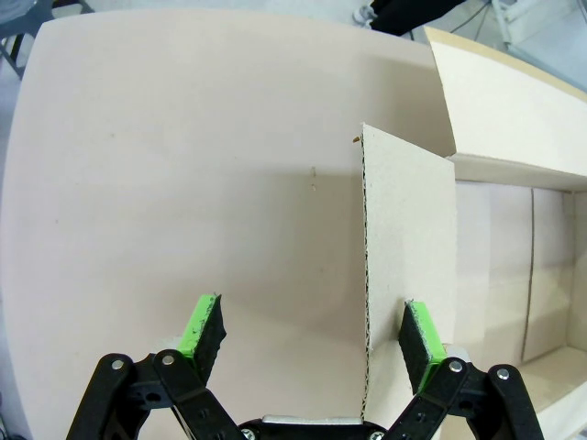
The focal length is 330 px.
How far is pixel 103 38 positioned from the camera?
0.884ft

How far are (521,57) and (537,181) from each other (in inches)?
73.15

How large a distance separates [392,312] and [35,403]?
0.38 metres

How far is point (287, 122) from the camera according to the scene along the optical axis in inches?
11.95

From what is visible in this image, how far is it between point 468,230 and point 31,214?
0.46 m

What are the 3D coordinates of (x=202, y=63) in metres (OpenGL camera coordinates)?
(-0.089, 0.156, -0.289)

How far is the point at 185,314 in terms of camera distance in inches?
11.14

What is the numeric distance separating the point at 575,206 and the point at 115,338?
63.2 centimetres

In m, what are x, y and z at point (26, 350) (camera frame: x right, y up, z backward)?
(-0.279, -0.131, -0.248)

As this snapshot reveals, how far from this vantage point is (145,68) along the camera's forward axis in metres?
0.28

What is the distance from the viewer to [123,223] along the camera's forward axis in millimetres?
274

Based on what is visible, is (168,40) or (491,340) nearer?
(168,40)

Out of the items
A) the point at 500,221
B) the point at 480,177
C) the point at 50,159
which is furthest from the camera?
the point at 500,221

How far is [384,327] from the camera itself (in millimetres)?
144

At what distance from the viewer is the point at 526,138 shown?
0.777 feet

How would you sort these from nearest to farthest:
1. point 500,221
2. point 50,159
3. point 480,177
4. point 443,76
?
1. point 443,76
2. point 50,159
3. point 480,177
4. point 500,221

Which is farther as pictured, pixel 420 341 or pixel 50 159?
pixel 50 159

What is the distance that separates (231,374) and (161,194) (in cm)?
17.8

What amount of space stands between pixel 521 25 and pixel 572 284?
1803 mm

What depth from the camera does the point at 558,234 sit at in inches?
14.69

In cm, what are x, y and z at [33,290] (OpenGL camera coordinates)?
(-25.7, -6.5, -25.4)

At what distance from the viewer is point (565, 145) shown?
0.25 m

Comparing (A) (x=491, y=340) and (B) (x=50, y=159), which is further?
(A) (x=491, y=340)
